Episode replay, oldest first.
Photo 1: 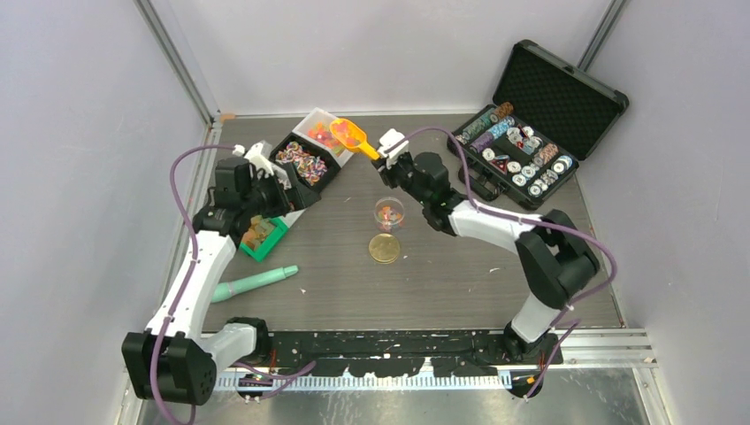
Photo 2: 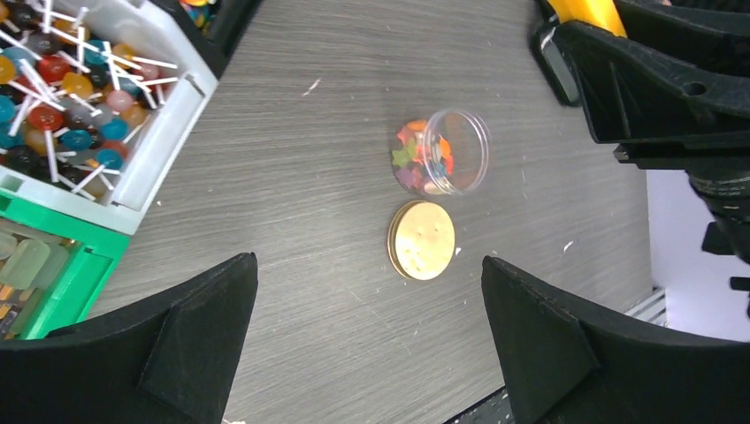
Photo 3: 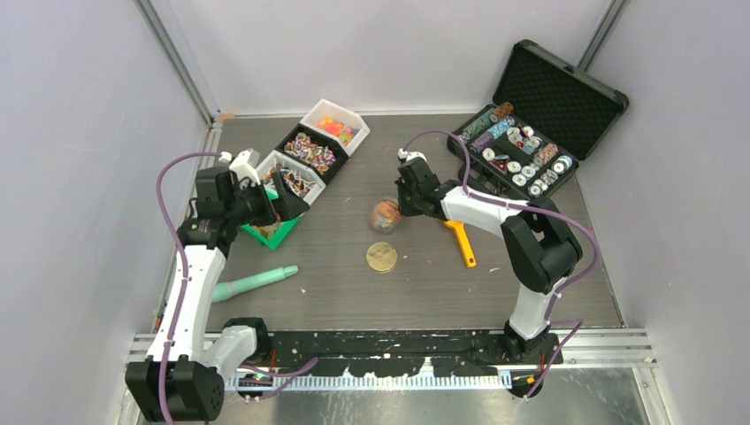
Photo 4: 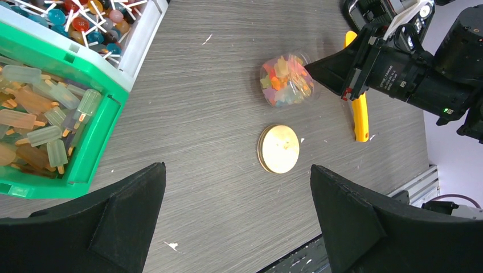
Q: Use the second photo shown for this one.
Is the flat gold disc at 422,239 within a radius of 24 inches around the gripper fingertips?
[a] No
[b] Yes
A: [b]
